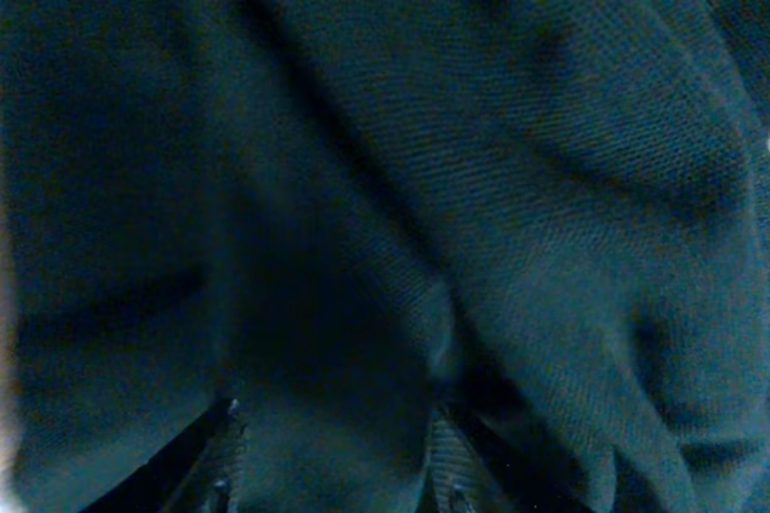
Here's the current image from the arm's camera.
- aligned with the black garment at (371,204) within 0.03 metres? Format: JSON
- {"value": false}
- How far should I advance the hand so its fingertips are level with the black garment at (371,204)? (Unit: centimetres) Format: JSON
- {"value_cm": 2.0}
